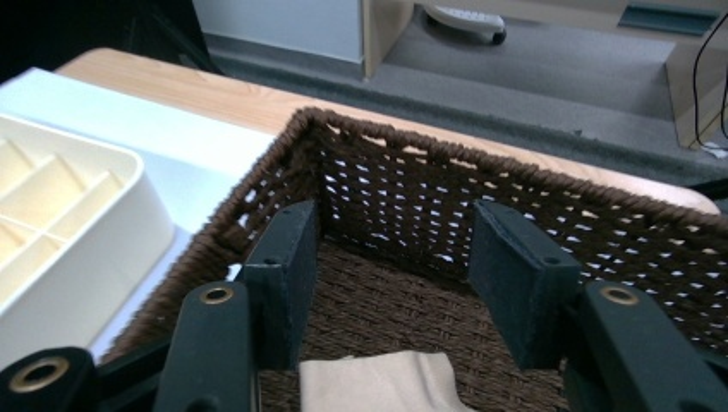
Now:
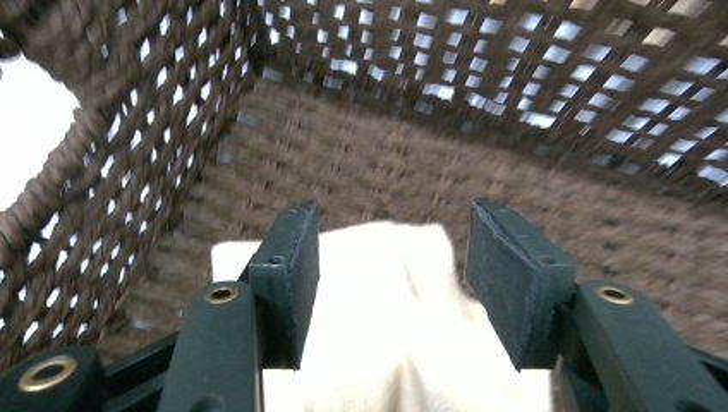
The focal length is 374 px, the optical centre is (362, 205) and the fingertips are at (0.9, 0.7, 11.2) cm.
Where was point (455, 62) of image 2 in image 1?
[455, 236]
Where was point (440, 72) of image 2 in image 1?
[444, 246]
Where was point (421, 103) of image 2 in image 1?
[431, 264]
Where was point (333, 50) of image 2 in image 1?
[375, 228]
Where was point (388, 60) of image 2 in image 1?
[411, 236]
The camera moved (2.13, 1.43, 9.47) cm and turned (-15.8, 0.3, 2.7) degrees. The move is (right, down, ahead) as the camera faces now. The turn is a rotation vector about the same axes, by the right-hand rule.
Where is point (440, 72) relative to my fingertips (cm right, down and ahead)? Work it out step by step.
In image 1: (444, 246)
Lens distortion: small
Without the rotation = (444, 246) rotated by (15.8, -0.3, -2.7) degrees = (442, 138)
Shift in y = 138 - 72 = 66 px
Pixels from centre = 138 - 205 = -67 px
Depth = (focal length × move down - pixels from centre × move ahead) / shift = (374 × 1.43 - (-67) × 9.47) / 66 = (534.82 - (-634.49)) / 66 = 1169.31 / 66 = 17.7 cm
Right of the camera = (x - centre x) × depth / focal length = (440 - 362) × 17.7 / 374 = 3.7 cm
Down from the camera = (y - centre y) × depth / focal length = (72 - 205) × 17.7 / 374 = -6.3 cm
From the fingertips = (right, down, depth) - fingertips = (3.7, -6.3, 17.7) - (0.9, 0.7, 11.2) = (2.8, -7.0, 6.5) cm
Would closing now pinch that exact spot? no
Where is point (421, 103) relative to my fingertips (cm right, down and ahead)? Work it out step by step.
In image 1: (431, 264)
Lens distortion: small
Without the rotation = (431, 264) rotated by (15.8, -0.3, -2.7) degrees = (429, 157)
Shift in y = 157 - 103 = 54 px
Pixels from centre = 157 - 205 = -48 px
Depth = (focal length × move down - pixels from centre × move ahead) / shift = (374 × 1.43 - (-48) × 9.47) / 54 = (534.82 - (-454.56)) / 54 = 989.38 / 54 = 18.3 cm
Right of the camera = (x - centre x) × depth / focal length = (421 - 362) × 18.3 / 374 = 2.9 cm
Down from the camera = (y - centre y) × depth / focal length = (103 - 205) × 18.3 / 374 = -5.0 cm
From the fingertips = (right, down, depth) - fingertips = (2.9, -5.0, 18.3) - (0.9, 0.7, 11.2) = (2.0, -5.7, 7.1) cm
Would closing now pinch that exact spot? no
